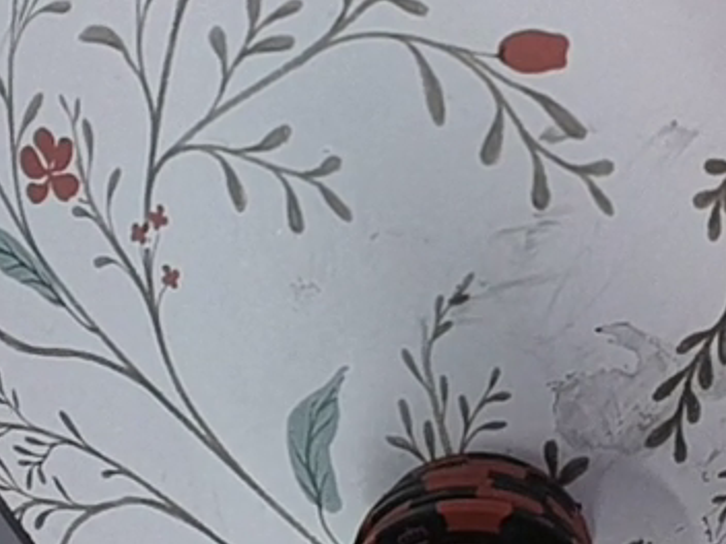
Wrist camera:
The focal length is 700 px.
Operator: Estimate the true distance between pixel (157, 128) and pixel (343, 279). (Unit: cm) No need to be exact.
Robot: 4 cm
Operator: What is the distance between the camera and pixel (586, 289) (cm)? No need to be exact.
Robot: 11 cm
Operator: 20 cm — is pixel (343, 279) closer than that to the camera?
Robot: yes
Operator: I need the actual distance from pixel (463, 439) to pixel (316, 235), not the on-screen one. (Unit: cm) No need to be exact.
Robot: 4 cm
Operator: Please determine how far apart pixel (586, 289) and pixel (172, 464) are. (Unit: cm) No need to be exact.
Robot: 9 cm
